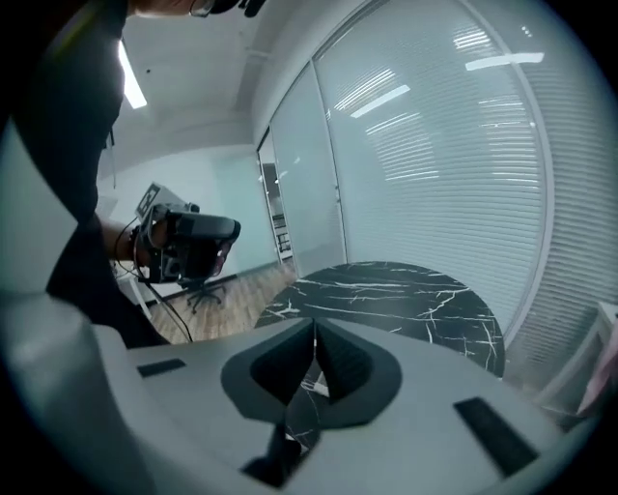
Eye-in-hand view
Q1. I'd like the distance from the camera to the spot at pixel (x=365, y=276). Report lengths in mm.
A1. roughly 652 millimetres

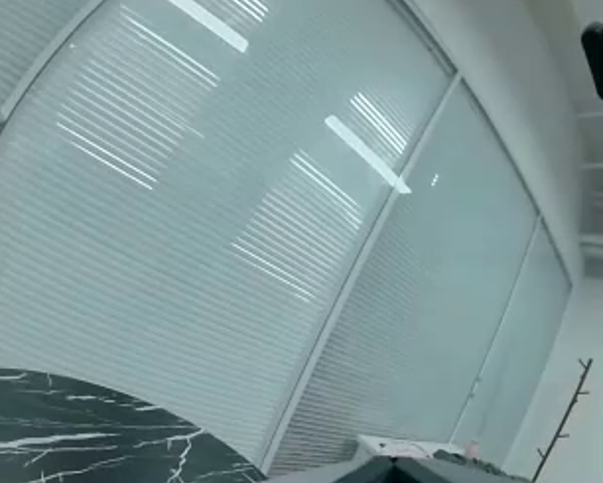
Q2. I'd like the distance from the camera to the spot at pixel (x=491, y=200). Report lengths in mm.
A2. roughly 1332 millimetres

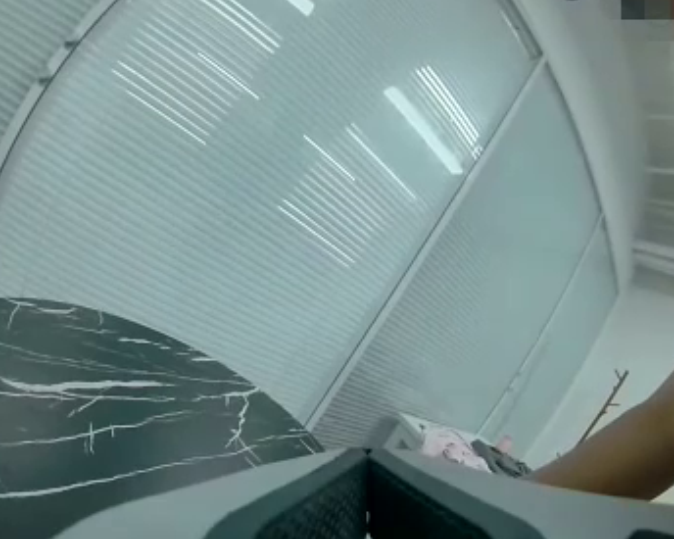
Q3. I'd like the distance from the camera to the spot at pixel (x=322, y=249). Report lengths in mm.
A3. roughly 827 millimetres

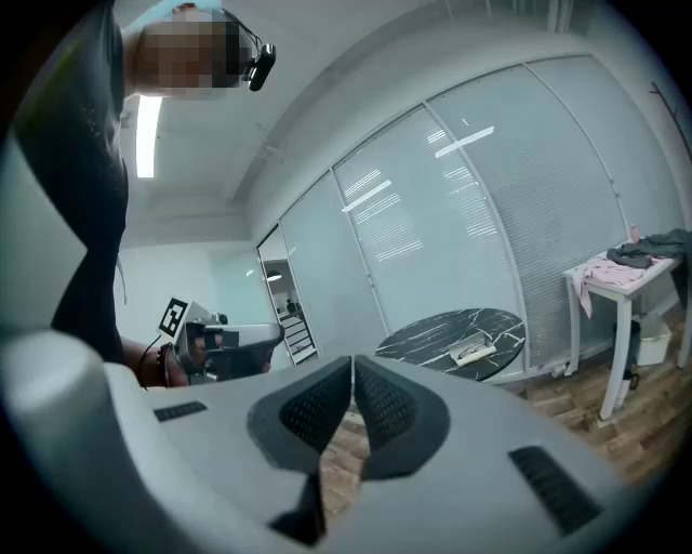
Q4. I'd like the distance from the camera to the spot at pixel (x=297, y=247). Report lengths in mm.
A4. roughly 2013 millimetres

